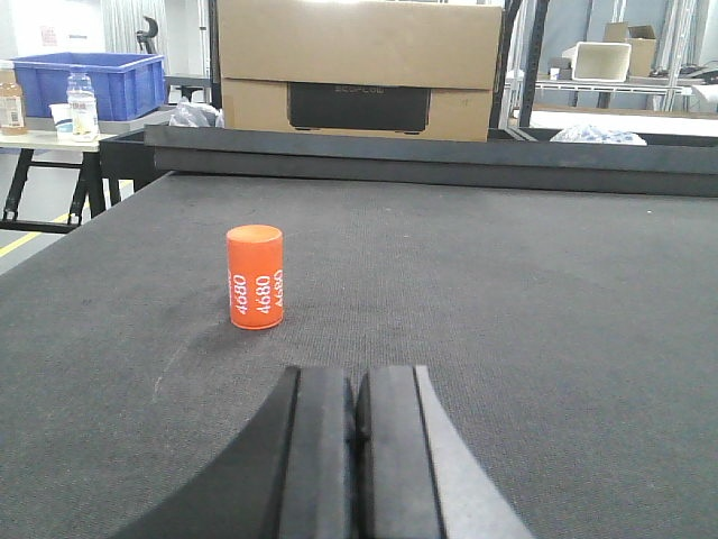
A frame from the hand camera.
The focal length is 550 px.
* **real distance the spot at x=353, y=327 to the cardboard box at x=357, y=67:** 578 millimetres
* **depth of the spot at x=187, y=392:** 376 millimetres
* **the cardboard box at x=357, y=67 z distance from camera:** 921 millimetres
